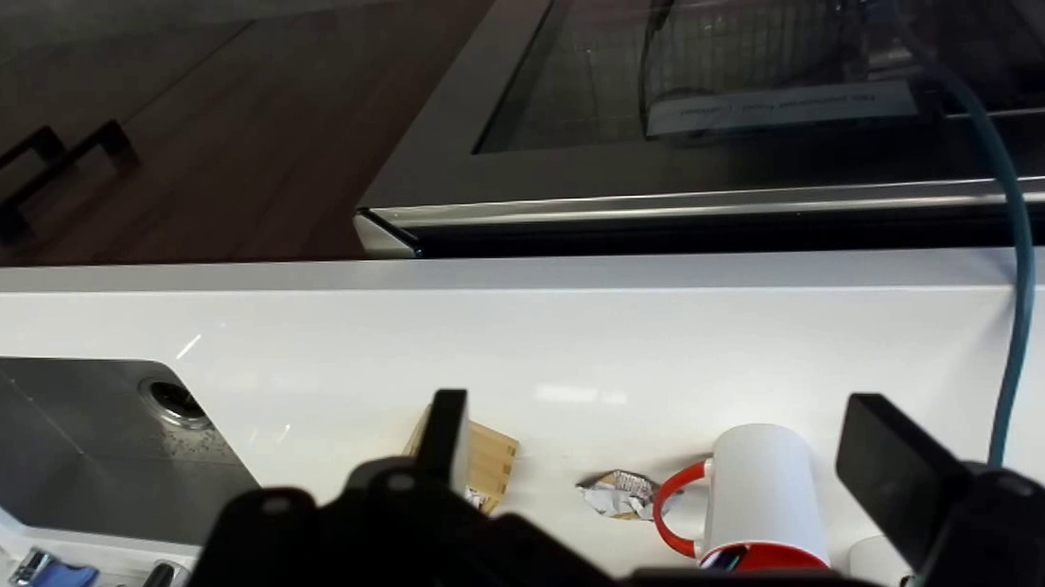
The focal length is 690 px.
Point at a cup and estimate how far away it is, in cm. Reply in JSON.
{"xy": [762, 535], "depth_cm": 47.8}
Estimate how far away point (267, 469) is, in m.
0.747
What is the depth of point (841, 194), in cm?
45.7
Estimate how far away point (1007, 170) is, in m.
0.418
